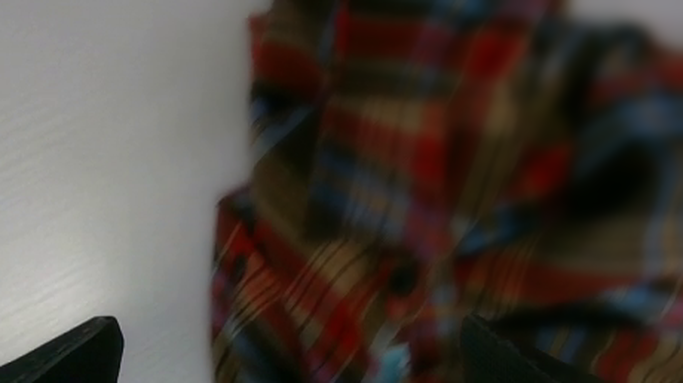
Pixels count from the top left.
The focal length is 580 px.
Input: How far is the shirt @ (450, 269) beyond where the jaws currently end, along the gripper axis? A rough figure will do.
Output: 85 millimetres
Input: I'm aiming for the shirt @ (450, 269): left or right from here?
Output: right
